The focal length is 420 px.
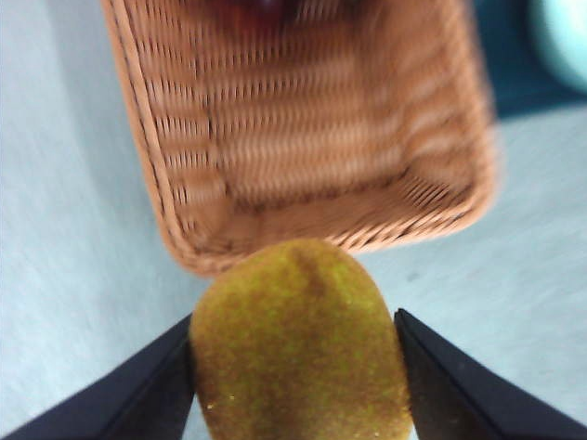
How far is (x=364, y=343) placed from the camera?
10.2 cm

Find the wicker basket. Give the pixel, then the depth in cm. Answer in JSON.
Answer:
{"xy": [303, 138], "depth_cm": 29.2}

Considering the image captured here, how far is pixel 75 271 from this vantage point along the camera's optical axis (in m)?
0.31

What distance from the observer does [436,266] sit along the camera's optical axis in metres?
0.31

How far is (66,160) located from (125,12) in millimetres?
119

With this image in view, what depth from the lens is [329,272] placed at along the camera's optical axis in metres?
0.11

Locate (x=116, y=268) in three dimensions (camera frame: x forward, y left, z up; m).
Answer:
(0.308, 0.128, -0.035)

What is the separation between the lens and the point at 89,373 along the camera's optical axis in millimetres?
312

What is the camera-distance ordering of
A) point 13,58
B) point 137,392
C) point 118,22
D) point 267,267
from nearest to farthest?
point 137,392, point 267,267, point 118,22, point 13,58

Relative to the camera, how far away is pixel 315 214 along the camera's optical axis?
0.28 m

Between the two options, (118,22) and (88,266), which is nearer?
(118,22)

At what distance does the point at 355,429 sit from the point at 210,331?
0.04 m

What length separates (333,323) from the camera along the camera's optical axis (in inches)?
3.98

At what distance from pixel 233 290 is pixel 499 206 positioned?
0.854 feet

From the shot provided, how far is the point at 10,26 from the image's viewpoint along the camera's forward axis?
0.980 ft

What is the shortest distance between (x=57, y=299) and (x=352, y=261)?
0.27 meters

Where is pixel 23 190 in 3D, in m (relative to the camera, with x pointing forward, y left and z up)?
(0.305, 0.192, 0.021)

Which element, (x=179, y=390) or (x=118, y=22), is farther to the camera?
(x=118, y=22)

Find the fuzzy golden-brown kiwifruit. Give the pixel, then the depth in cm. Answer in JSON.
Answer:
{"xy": [299, 346], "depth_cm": 9.9}
